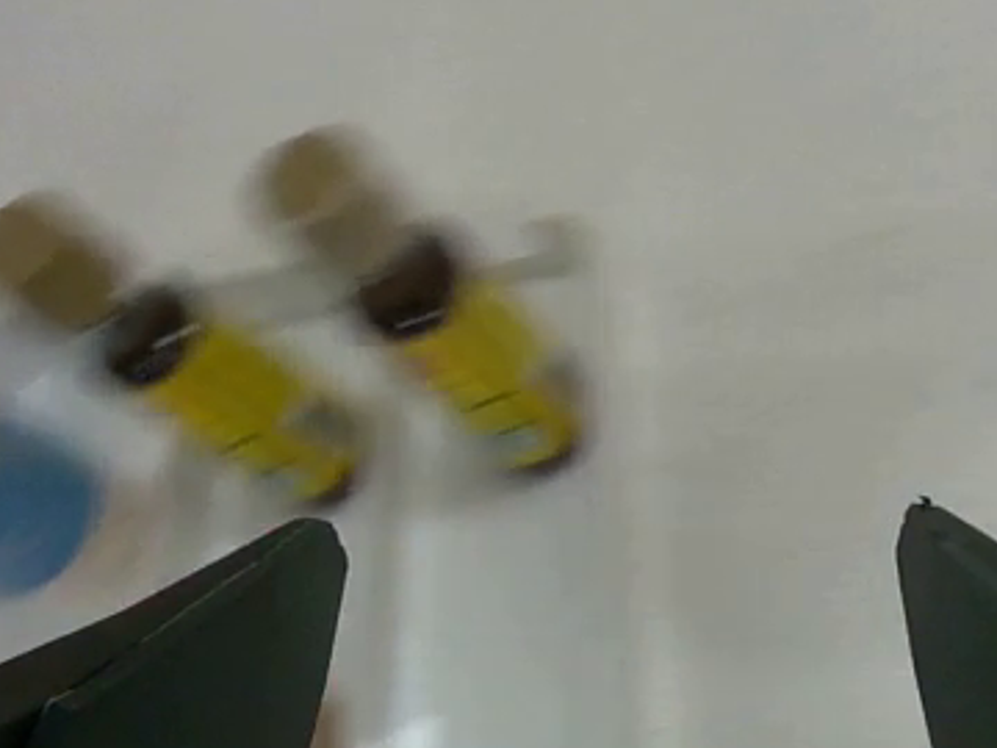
* **gripper lateral delta to the brown bottles at (234, 397):** left: 11.7 centimetres
* **jaw tips to the brown bottles at (234, 397) forward along the gripper's axis:** 12.5 centimetres
